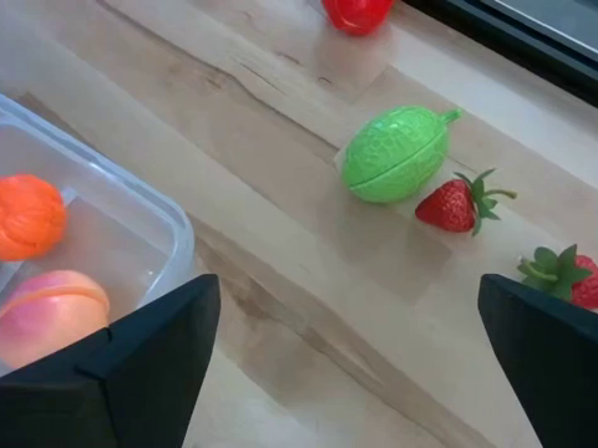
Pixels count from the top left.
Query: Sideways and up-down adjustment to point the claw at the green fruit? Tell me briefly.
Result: 30 millimeters right and 17 millimeters up.
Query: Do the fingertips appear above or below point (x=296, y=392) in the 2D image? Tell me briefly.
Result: In the 2D image, the fingertips are above point (x=296, y=392).
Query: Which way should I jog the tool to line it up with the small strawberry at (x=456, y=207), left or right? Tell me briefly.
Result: Right, I think.
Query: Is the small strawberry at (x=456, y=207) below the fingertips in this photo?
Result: No.
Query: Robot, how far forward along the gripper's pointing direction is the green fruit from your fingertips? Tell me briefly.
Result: Approx. 130 millimeters.
